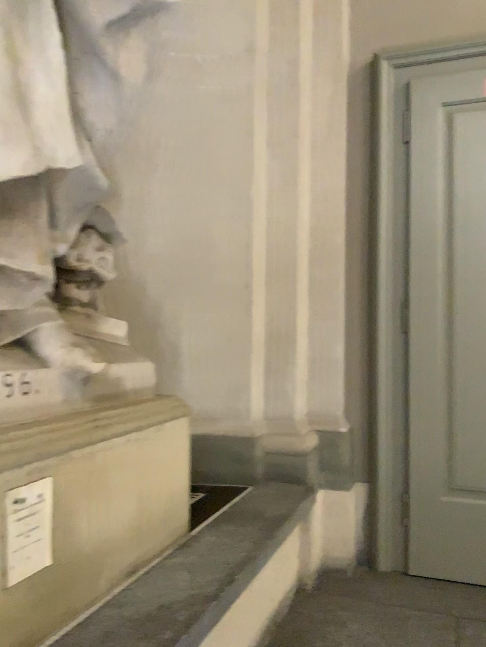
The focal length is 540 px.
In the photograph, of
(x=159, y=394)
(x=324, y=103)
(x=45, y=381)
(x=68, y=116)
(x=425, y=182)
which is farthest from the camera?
(x=324, y=103)

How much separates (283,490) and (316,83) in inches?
84.6

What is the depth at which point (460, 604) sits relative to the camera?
2.45m

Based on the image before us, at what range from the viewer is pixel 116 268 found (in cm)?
265

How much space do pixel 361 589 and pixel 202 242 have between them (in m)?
1.86

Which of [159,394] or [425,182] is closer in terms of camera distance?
[159,394]

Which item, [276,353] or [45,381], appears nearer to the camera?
[45,381]

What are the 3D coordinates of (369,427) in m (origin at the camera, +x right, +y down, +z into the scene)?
(0.68, 0.57, 2.93)

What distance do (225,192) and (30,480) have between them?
1.84m

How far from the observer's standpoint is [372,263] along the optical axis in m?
2.94

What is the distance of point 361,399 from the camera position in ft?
9.77

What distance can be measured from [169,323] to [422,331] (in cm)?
129

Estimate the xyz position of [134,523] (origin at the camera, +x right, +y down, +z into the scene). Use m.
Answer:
(-0.33, 0.61, 1.64)

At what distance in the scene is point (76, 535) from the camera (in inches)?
54.5

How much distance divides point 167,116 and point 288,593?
7.75 feet

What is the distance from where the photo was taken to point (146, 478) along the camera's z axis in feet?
5.63

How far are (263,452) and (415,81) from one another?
210 cm

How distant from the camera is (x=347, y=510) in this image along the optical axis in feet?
9.59

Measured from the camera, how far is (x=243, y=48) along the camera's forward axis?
9.06 ft

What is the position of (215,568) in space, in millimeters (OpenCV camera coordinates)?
(-88, 756, 1658)

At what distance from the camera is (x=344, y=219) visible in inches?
120

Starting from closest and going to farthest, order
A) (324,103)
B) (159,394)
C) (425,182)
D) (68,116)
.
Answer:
(68,116)
(159,394)
(425,182)
(324,103)

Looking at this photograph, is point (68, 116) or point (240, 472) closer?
point (68, 116)
